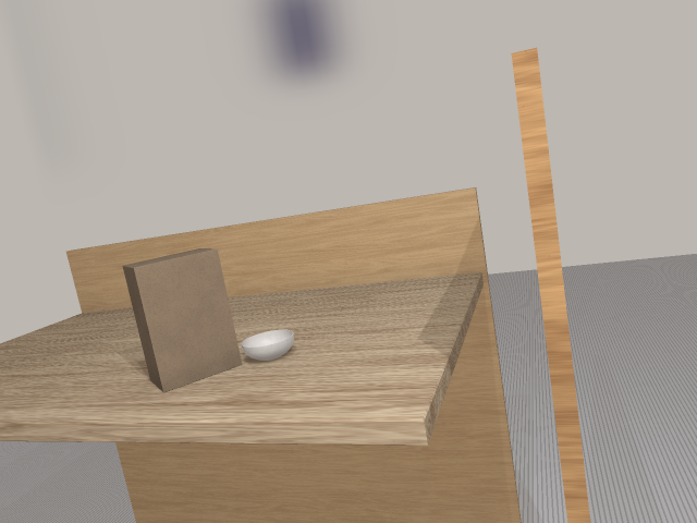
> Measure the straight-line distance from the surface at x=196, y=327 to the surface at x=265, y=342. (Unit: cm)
12.9 cm
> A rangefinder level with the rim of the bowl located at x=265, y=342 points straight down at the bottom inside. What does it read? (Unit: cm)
2.6 cm
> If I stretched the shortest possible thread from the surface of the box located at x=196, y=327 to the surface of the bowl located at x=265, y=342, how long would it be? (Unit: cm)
0.5 cm
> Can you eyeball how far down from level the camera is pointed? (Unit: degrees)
9 degrees
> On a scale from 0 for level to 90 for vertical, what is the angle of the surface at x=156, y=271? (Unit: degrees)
90 degrees
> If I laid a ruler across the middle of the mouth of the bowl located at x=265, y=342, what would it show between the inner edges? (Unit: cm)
7.9 cm
